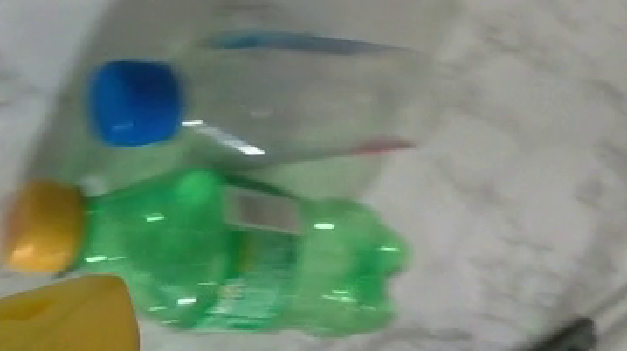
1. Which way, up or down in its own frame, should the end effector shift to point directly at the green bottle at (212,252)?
To aim directly at the green bottle at (212,252), the end effector must shift, in its own frame, down.
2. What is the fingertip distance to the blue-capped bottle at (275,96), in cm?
approx 24.3 cm
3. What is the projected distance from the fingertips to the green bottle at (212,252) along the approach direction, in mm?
117 mm.
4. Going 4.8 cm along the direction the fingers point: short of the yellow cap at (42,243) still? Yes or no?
yes
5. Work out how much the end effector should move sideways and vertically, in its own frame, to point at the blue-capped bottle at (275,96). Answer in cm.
It's 6.8 cm left and 8.7 cm down in the gripper's frame.
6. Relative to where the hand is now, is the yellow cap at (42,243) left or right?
Going by the photo, left.
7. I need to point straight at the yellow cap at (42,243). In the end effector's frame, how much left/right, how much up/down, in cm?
To line the gripper up with the yellow cap at (42,243) in its own frame, it should move 11.8 cm left and 7.3 cm down.
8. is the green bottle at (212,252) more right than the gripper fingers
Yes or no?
no
